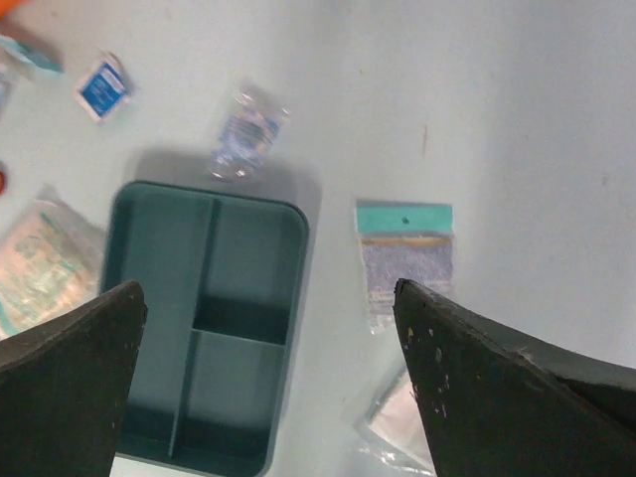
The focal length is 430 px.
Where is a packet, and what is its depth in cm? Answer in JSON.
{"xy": [404, 231], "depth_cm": 33.9}
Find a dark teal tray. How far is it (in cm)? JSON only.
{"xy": [209, 247], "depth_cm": 35.3}
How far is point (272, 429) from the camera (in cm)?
32.1
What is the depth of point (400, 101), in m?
0.34
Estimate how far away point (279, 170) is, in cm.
35.2
